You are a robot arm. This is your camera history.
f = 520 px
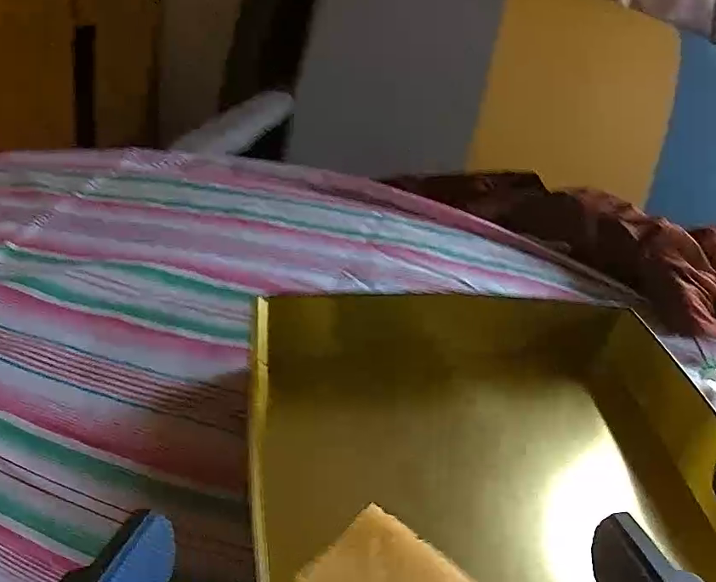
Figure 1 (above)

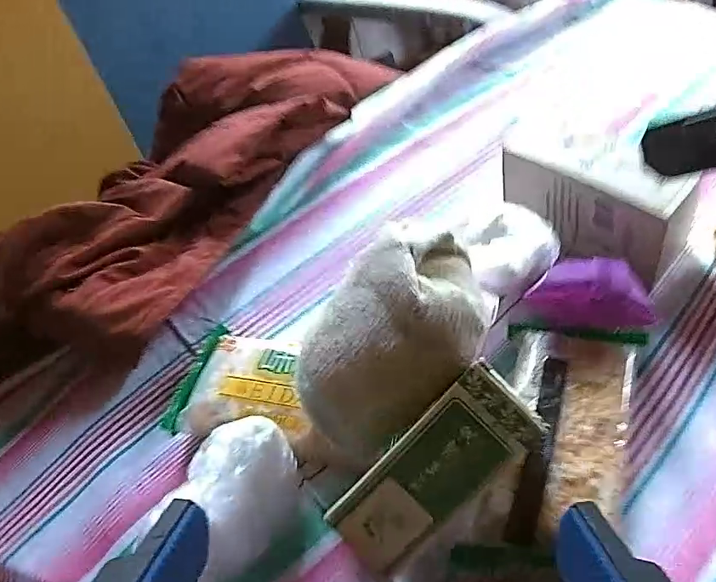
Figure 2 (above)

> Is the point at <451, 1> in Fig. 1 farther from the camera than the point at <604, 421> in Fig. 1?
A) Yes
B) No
A)
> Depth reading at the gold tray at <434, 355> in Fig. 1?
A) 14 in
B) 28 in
A)
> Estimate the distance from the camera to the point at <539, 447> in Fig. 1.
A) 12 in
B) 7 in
A)
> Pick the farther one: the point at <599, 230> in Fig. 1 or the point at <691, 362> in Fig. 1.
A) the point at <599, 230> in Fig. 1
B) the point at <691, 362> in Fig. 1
A)
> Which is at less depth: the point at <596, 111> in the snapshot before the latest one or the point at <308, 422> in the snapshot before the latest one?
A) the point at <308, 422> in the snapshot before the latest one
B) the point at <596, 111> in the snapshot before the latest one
A)
